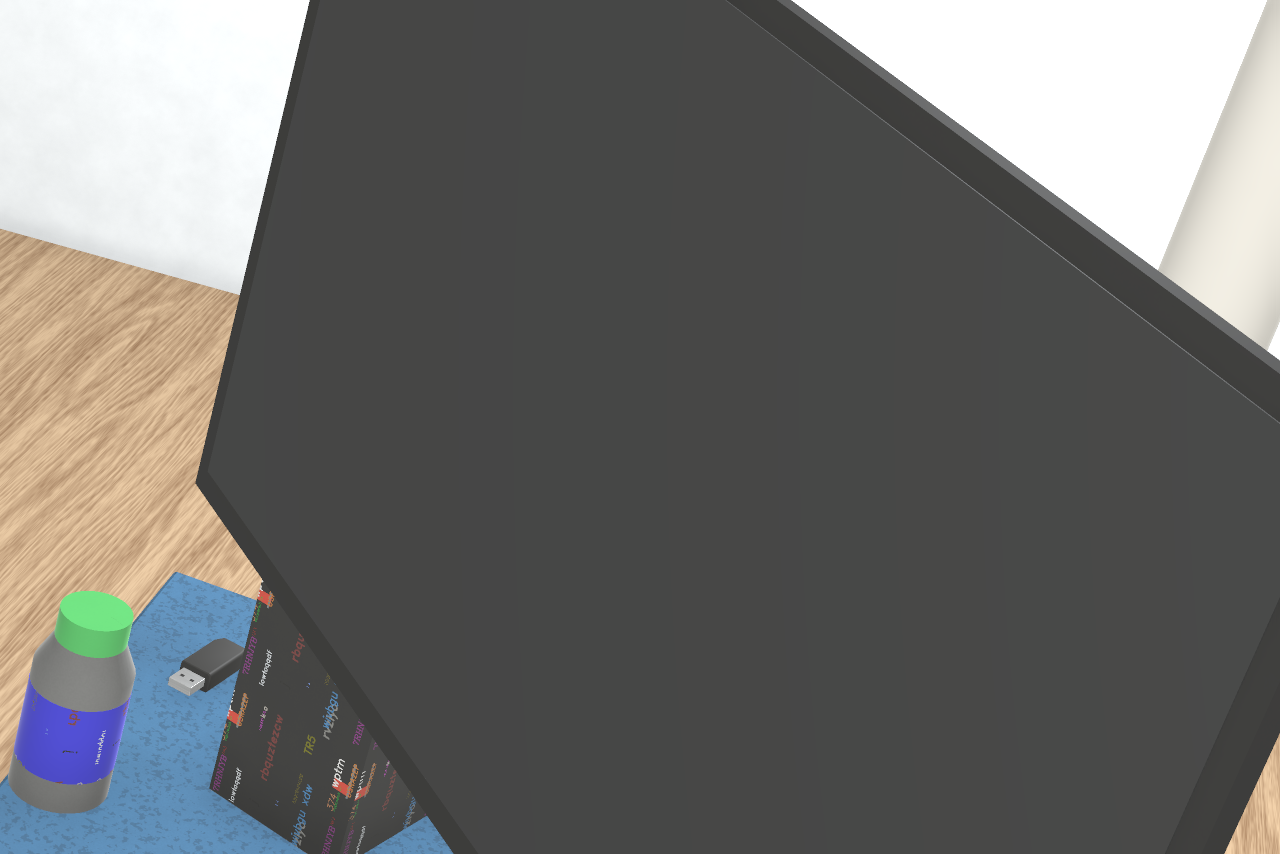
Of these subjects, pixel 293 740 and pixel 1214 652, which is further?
pixel 293 740

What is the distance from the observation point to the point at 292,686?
110.1 centimetres

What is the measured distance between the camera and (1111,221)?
140.97 inches

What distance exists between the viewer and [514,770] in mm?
867

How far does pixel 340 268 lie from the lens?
968 millimetres

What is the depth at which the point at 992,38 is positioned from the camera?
3.479 meters

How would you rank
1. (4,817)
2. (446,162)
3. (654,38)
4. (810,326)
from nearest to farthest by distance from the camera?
1. (810,326)
2. (654,38)
3. (446,162)
4. (4,817)

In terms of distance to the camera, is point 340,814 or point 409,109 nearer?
point 409,109

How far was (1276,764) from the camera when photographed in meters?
3.316

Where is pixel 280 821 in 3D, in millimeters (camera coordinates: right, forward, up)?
(-153, 1123, -168)

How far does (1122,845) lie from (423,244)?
0.379 metres

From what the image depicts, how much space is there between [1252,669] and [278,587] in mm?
501

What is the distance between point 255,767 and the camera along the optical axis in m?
1.123

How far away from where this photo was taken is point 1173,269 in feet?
3.070

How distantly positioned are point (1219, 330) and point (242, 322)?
1.711 ft

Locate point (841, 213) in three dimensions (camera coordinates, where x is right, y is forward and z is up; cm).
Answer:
(5.5, 72.0, 5.8)

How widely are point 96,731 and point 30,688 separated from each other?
0.032 m
